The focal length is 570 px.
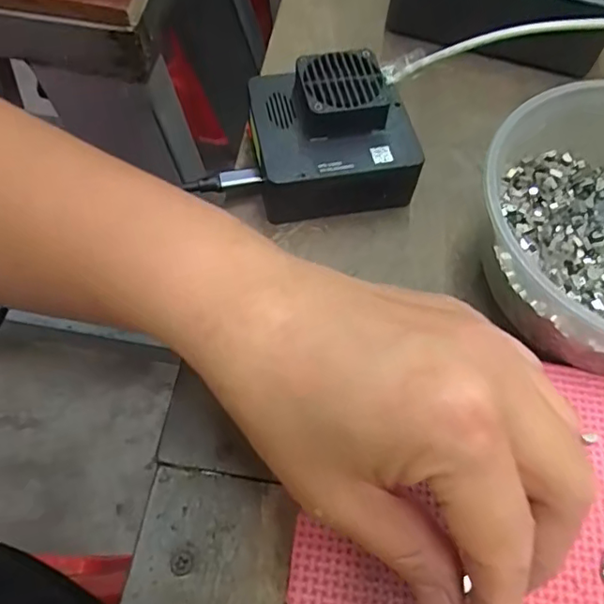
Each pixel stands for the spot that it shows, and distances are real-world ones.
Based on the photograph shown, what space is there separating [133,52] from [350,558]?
408 mm

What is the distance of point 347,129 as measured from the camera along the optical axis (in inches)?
10.93

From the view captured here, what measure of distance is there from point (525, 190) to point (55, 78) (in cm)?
41.6

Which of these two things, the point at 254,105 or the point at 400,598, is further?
the point at 254,105

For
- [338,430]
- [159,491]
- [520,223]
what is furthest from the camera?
[520,223]

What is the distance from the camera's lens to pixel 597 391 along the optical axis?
0.242 metres

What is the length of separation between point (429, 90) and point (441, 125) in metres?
0.026

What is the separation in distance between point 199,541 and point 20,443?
830mm

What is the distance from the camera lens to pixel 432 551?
166 mm

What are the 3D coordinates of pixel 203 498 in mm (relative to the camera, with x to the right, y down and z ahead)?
(-40, 79, 228)

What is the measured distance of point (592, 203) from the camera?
0.281 metres

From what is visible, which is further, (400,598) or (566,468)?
(400,598)

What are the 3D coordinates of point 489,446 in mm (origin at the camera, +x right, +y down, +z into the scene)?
(45, 35, 137)

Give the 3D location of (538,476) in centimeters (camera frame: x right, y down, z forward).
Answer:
(6.3, 4.6, 15.1)

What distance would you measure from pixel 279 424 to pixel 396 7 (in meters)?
0.305

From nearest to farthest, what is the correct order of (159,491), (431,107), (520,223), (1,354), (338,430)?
(338,430) → (159,491) → (520,223) → (431,107) → (1,354)

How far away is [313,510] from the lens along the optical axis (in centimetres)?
15.9

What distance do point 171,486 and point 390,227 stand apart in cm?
16.4

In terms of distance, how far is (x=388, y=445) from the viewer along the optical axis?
140mm

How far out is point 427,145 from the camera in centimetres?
32.1

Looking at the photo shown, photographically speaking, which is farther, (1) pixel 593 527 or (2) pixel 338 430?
(1) pixel 593 527

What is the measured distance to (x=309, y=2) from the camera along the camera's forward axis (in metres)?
0.376

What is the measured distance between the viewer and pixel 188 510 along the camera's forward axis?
225 mm
